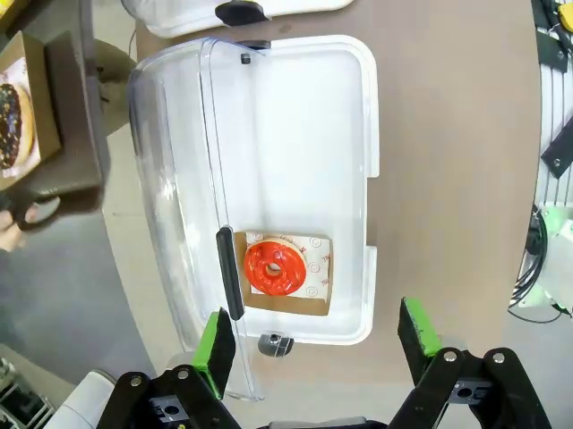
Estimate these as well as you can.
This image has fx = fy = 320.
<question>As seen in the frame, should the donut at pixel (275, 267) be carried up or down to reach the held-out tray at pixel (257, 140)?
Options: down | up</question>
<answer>up</answer>
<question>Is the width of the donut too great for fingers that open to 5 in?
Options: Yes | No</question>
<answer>No</answer>
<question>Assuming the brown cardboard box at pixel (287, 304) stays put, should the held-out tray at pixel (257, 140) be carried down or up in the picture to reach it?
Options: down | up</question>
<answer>down</answer>
